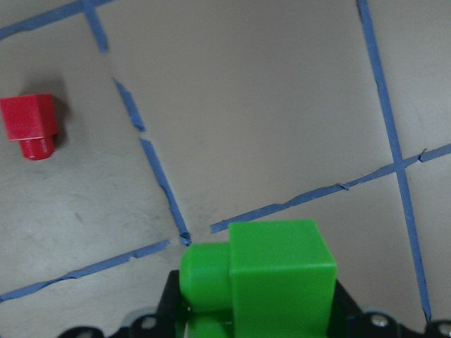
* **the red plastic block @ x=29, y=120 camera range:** 27.8 cm
